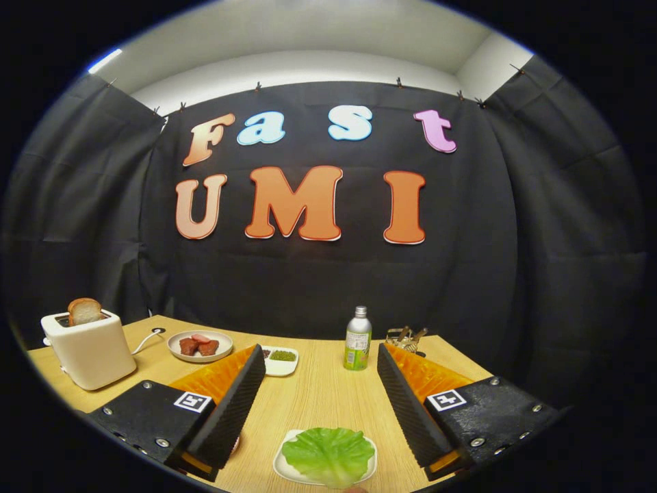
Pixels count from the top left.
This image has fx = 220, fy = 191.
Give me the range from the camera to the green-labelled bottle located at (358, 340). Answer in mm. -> Roughly 456 mm
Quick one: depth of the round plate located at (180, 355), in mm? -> Roughly 411 mm
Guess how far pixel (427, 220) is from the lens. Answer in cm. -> Roughly 77.0 cm
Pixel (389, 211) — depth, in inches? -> Roughly 30.8 in
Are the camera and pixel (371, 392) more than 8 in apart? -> Yes
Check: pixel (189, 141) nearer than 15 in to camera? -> No
